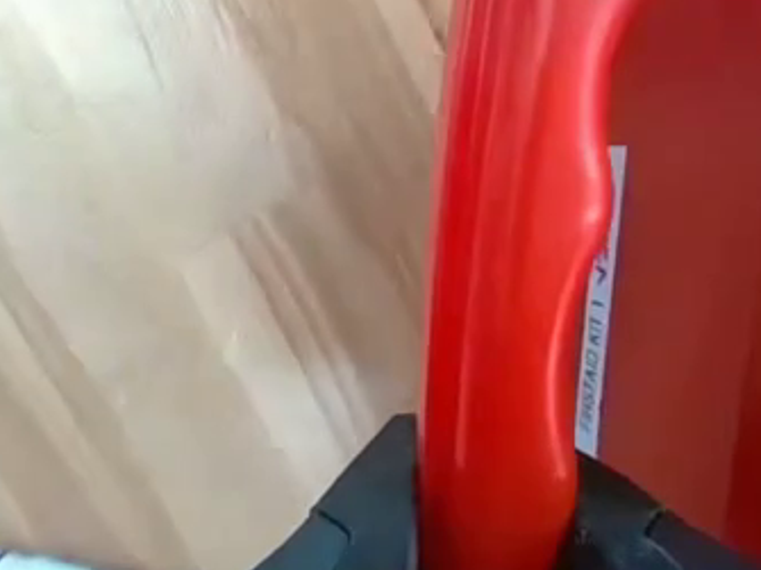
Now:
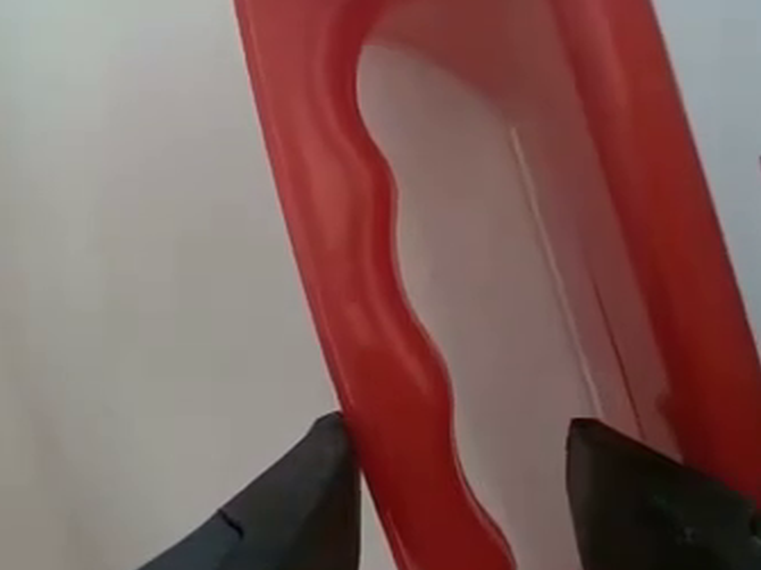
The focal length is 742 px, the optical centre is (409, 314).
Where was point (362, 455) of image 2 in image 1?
on the gripper
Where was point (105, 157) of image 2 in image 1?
out of view
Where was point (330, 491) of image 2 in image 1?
on the gripper
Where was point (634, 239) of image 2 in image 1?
moved
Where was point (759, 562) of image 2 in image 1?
on the gripper
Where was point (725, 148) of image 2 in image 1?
out of view
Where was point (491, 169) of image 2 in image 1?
out of view
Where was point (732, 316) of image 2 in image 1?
moved
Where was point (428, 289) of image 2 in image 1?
out of view
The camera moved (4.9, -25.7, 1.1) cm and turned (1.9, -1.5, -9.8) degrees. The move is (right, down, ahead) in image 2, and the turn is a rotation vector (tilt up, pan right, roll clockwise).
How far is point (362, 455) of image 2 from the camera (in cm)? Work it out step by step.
In image 1: it moves with the camera, so can't triangulate
Depth by eye ≈ 9.8 cm
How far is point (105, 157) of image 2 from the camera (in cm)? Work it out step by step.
In image 1: out of view, so can't triangulate
Depth by eye ≈ 15.5 cm
